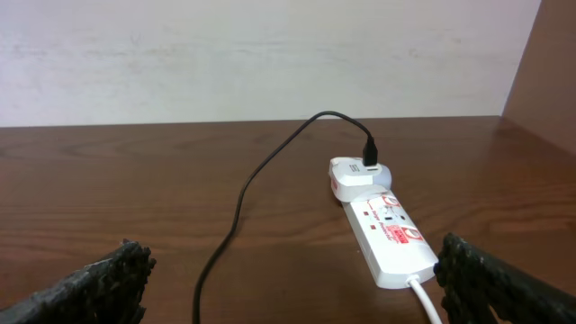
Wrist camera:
Operator: What distance is the surface at [202, 94] from the camera at? Report lengths in centimeters. Digits only.
Robot: 58.7
Operator: Estimate depth: the surface at [55, 19]. Report lengths in centimeters. Digits only.
Robot: 49.5
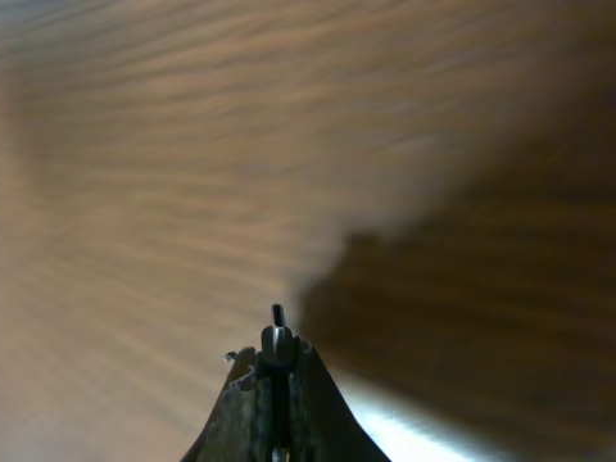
Operator: What distance is the surface at [276, 280] from the camera at? Report lengths in centimeters. Digits only.
Robot: 11.0
Operator: Estimate depth: the surface at [148, 375]. Report lengths in centimeters. Digits only.
Robot: 14.5
